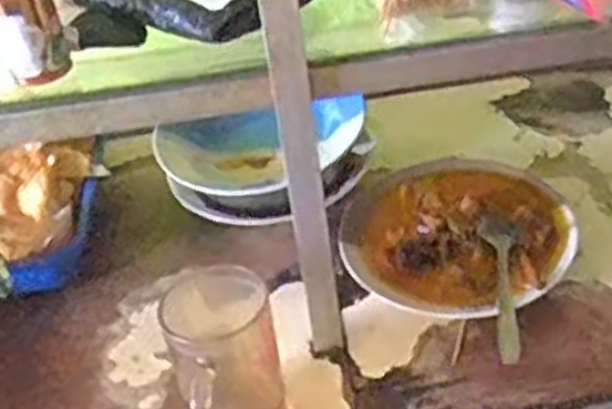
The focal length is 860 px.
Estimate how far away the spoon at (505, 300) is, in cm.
69.6
